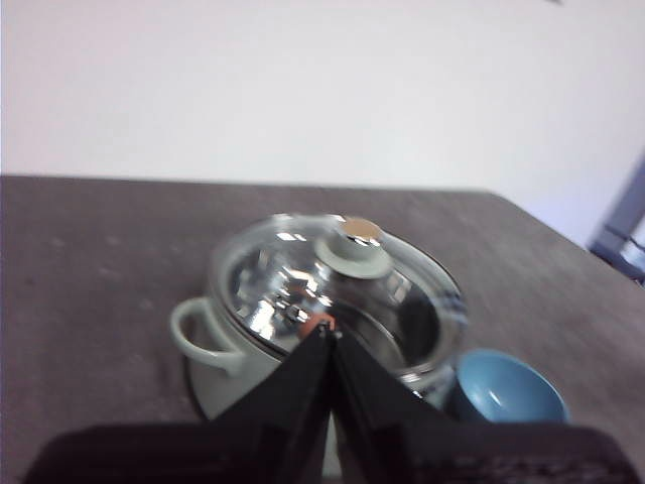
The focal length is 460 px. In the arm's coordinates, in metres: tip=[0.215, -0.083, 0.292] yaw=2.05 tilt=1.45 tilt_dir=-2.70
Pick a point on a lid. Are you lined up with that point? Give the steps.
Lid: at (338, 277)
Where the gripper would land if lowered vertically: below the picture
Gap right in the picture ≈ 0.038 m
Gap up in the picture ≈ 0.231 m
Picture right, in the arm's axes = (cos(yaw), sin(yaw)) = (cos(2.05), sin(2.05)) = (-0.461, 0.887)
Picture up, in the arm's axes = (-sin(yaw), cos(yaw)) = (-0.887, -0.461)
Move = gap right · picture right + gap up · picture up = 0.038 · (-0.461, 0.887) + 0.231 · (-0.887, -0.461) = (-0.222, -0.073) m
Goal = tip + move = (0.215, -0.083) + (-0.222, -0.073) = (-0.007, -0.156) m
Distance to move = √((-0.222)² + (-0.073)²) = 0.234 m
Lined up (within 0.02 m)? 0.234 ≥ 0.02, so no
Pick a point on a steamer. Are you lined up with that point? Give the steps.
Steamer: at (227, 348)
Where the gripper would land if lowered vertically: below the picture
Gap right in the picture ≈ -0.041 m
Gap up in the picture ≈ 0.167 m
Picture right, in the arm's axes = (cos(yaw), sin(yaw)) = (cos(2.05), sin(2.05)) = (-0.461, 0.887)
Picture up, in the arm's axes = (-sin(yaw), cos(yaw)) = (-0.887, -0.461)
Move = gap right · picture right + gap up · picture up = -0.041 · (-0.461, 0.887) + 0.167 · (-0.887, -0.461) = (-0.129, -0.113) m
Goal = tip + move = (0.215, -0.083) + (-0.129, -0.113) = (0.086, -0.196) m
Distance to move = √((-0.129)² + (-0.113)²) = 0.171 m
Lined up (within 0.02 m)? 0.171 ≥ 0.02, so no
